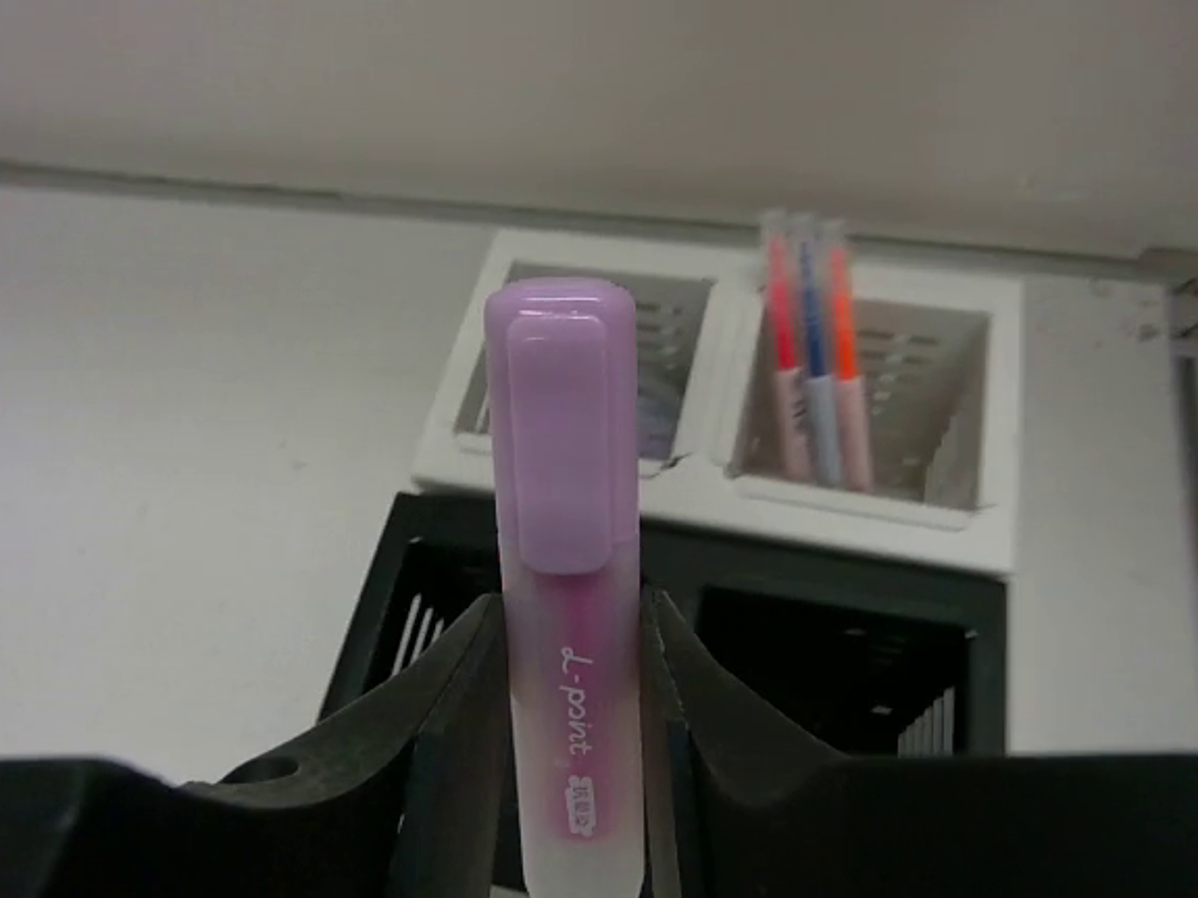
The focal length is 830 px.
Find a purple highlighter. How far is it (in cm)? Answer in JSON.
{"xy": [563, 363], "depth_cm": 12.6}
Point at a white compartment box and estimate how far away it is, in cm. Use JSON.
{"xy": [938, 332], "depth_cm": 28.3}
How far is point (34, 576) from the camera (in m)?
0.42
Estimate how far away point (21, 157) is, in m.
0.57
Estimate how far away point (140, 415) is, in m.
0.46
